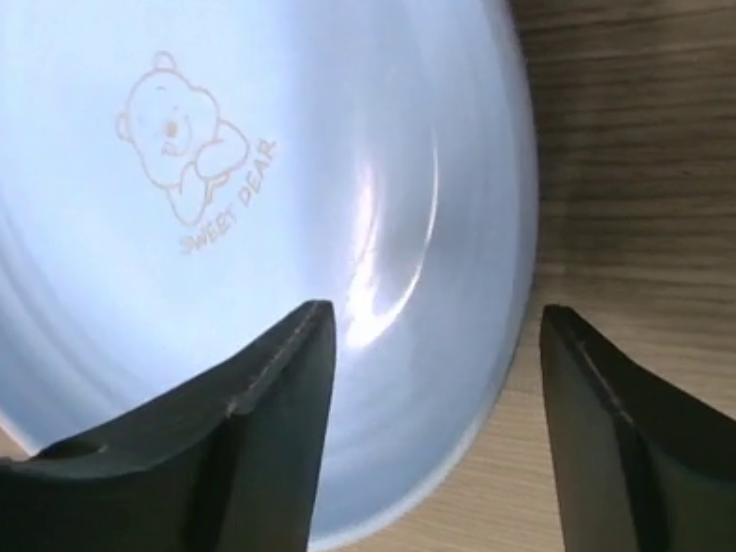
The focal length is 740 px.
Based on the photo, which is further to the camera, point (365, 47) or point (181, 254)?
point (181, 254)

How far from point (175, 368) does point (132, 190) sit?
49 mm

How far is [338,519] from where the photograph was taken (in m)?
0.175

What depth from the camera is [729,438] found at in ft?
0.252

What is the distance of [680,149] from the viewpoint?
0.129 metres

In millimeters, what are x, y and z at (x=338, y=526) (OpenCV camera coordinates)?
(-6, 58, 175)

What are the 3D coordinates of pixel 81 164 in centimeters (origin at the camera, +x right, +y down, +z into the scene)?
(-7.5, -3.0, 20.0)

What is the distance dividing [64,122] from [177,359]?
0.225 ft

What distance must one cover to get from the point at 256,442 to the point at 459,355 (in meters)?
0.073

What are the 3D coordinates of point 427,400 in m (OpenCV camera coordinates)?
(0.013, 0.028, 0.165)

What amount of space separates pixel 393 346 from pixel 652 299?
6.0cm

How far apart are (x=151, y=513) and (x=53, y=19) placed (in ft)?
0.528

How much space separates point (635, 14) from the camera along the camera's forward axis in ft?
0.407

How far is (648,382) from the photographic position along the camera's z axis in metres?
0.098

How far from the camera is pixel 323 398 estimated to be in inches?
5.40

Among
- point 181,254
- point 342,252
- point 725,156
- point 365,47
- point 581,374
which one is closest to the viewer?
point 581,374

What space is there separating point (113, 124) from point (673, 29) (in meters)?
0.136

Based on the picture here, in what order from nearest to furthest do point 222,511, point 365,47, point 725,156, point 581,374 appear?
1. point 222,511
2. point 581,374
3. point 725,156
4. point 365,47

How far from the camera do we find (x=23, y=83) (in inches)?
7.81

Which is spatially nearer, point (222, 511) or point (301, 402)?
point (222, 511)

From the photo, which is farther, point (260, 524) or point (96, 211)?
point (96, 211)

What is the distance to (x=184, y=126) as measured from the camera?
180mm

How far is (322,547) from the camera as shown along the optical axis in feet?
0.597
